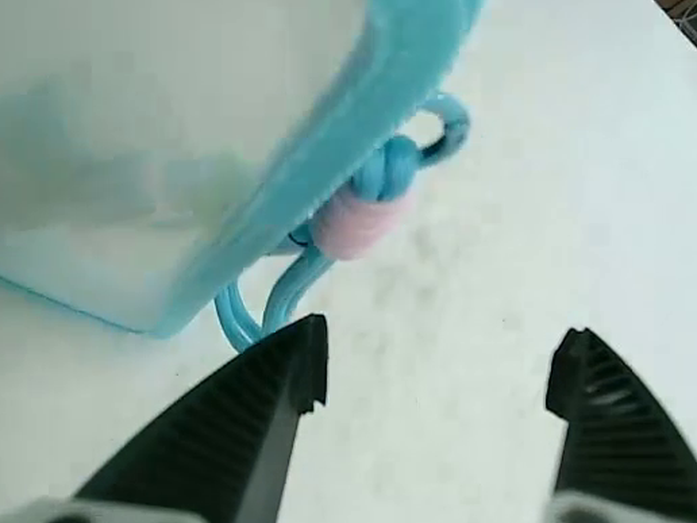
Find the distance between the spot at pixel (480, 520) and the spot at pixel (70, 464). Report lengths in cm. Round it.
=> 17 cm.
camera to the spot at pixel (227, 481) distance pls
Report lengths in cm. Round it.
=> 9 cm.
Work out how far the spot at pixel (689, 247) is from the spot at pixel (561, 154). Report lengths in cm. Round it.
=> 10 cm.
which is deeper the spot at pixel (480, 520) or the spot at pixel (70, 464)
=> The spot at pixel (480, 520).
